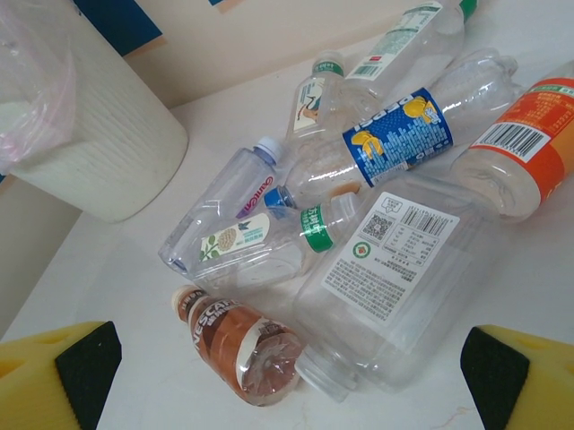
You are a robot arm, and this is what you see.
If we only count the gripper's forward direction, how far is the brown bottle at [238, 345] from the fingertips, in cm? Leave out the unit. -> 10.7
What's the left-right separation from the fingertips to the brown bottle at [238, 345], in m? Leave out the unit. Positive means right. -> -0.035
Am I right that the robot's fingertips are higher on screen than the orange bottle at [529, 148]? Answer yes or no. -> no
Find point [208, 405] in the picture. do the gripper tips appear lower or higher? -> higher
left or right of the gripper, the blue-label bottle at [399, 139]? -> right
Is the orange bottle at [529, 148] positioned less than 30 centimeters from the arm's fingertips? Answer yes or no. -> yes
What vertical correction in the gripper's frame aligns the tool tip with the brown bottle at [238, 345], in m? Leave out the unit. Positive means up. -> -0.117
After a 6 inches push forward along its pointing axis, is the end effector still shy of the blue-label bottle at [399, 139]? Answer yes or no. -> yes
